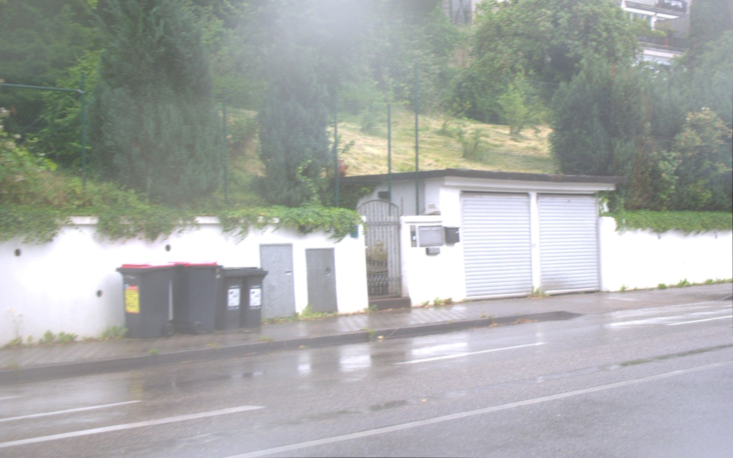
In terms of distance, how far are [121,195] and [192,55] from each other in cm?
242

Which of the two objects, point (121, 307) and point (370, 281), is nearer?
point (121, 307)

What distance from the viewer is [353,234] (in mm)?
22387

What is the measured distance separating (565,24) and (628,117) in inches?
336

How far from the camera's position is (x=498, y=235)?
25.9 m

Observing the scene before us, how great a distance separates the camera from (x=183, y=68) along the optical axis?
20.1 m

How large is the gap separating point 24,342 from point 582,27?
2359 cm

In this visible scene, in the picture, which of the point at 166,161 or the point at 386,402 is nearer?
the point at 386,402

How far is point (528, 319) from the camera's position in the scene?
21928 mm

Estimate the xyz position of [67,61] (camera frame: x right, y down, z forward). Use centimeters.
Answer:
(-611, -333, 2691)

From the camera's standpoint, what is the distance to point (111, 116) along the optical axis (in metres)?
19.3

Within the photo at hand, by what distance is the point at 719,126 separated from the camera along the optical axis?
3226 centimetres

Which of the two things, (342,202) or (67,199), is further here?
(342,202)

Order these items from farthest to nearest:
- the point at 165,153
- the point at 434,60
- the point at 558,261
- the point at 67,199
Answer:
the point at 434,60 → the point at 558,261 → the point at 165,153 → the point at 67,199

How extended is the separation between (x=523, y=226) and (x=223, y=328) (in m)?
9.50

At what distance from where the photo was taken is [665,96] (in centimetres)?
3092

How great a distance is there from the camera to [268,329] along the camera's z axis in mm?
19736

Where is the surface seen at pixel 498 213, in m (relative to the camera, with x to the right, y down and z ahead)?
(2.66, -0.21, 25.97)

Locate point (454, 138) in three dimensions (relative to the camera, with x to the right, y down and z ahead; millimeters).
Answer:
(2764, -2601, 39855)

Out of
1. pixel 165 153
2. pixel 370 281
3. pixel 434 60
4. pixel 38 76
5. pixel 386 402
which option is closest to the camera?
pixel 386 402

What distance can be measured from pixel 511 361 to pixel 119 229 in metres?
6.96

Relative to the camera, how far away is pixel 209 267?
18.9 m

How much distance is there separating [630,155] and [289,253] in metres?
11.2
